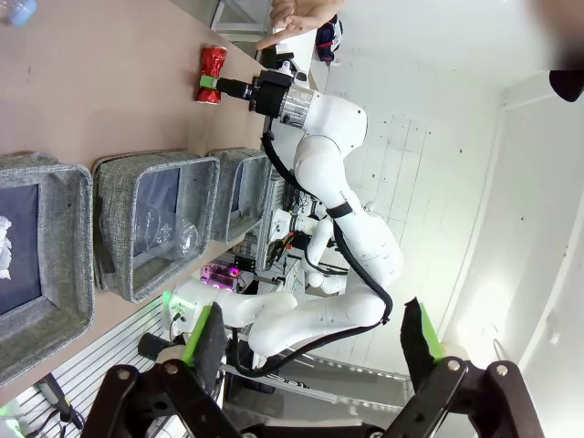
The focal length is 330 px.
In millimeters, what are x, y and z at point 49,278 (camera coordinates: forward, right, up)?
(362, -334, -75)

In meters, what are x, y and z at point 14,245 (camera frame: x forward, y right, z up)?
(0.300, -0.342, -0.027)

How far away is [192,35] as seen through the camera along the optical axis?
564 mm

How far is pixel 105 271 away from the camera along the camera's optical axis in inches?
18.44

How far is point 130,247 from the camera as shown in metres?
0.43

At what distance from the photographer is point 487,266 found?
9.375 ft

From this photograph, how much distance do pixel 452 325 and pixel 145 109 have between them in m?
3.86

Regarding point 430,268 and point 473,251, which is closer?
point 473,251

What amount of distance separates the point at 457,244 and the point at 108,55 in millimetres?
3689

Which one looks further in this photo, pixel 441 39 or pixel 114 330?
pixel 441 39

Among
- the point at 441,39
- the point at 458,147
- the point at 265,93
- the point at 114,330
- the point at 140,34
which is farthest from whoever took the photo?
the point at 458,147

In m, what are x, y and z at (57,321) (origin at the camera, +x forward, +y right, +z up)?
(0.354, -0.321, -0.133)

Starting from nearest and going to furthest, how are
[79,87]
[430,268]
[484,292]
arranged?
[79,87] < [484,292] < [430,268]

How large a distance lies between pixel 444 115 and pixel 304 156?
311.1 centimetres

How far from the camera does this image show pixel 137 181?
0.41 metres

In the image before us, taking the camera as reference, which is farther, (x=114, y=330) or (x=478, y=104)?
(x=478, y=104)

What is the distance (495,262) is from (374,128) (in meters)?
1.83

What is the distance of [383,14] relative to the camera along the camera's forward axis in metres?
2.09

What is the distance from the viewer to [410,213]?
3.45 m

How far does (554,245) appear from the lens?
5.927 ft

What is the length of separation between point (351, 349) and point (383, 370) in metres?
0.56

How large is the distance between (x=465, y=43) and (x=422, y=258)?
2.31 metres

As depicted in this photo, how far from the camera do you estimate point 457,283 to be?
346.2 cm
